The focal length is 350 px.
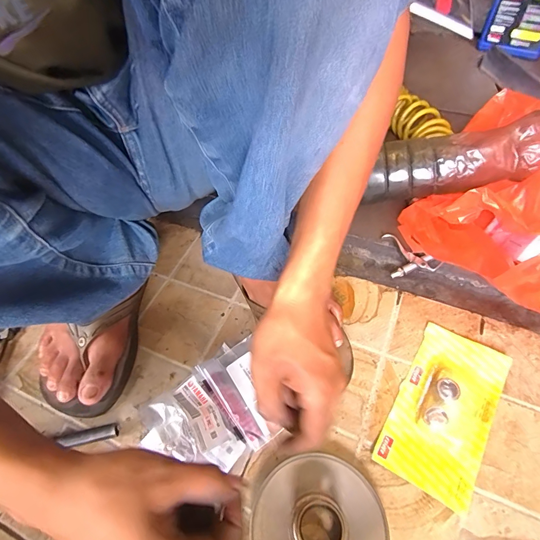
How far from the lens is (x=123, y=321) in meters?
0.430

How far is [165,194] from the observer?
0.391 meters

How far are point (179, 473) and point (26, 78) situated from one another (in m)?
0.256

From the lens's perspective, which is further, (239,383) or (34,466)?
(239,383)

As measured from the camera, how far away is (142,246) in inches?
16.30

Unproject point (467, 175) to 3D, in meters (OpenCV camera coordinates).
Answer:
(0.248, -0.119, 0.445)

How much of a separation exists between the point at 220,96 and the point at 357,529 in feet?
1.187

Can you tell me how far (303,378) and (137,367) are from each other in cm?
23.6

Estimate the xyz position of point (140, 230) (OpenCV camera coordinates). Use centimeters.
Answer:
(-15.5, -4.7, 42.3)

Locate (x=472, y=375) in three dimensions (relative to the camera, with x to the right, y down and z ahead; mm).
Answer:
(225, 117, 393)

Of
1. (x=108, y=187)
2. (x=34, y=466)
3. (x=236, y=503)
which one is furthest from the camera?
(x=108, y=187)

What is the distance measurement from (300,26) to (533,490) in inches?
16.93

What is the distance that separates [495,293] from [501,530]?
10.14 inches

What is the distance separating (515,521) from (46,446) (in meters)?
0.394

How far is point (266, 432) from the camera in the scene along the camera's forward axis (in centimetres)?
35.4

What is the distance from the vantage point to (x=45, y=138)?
0.750ft

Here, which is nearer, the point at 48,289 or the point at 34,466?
the point at 34,466

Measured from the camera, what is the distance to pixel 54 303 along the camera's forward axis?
271mm

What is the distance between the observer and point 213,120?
195mm

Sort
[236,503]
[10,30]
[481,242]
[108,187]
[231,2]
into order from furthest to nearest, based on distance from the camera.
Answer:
[481,242] > [108,187] > [236,503] > [10,30] > [231,2]

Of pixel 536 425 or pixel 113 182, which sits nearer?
pixel 113 182

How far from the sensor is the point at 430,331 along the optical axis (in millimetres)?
430

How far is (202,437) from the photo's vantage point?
344 millimetres
